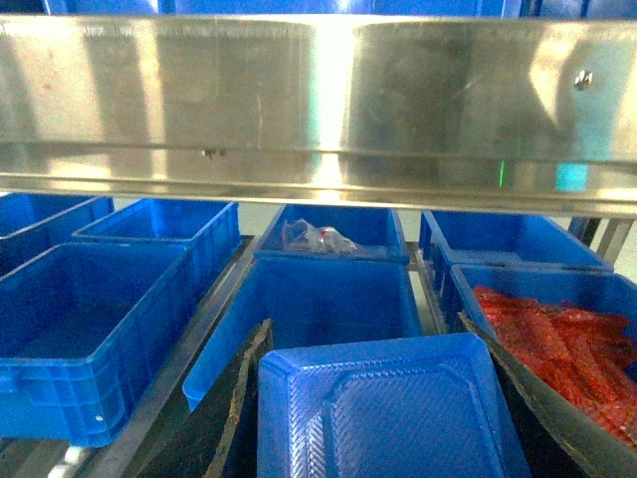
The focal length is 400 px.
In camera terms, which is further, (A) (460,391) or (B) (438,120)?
(B) (438,120)

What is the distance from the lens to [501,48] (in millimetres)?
186

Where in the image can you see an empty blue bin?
(328,300)

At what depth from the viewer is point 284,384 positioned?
8.0 cm

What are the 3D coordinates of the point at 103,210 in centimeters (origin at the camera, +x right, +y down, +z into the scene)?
(-69.0, -11.9, 123.4)

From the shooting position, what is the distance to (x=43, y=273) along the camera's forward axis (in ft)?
2.750

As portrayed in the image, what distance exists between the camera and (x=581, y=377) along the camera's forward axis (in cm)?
65.3

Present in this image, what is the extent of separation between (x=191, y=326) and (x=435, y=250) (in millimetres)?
602

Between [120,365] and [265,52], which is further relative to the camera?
[120,365]

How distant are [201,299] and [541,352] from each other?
0.736 metres

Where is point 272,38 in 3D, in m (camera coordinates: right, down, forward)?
(-0.027, -0.103, 0.195)

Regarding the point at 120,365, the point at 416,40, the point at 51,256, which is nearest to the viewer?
the point at 416,40

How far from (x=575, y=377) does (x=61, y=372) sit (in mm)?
776

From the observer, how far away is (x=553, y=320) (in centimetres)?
76.4

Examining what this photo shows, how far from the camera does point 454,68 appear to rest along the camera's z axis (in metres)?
0.191

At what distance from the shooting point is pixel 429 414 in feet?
0.226

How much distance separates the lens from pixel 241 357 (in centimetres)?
7.7

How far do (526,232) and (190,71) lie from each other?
3.981 feet
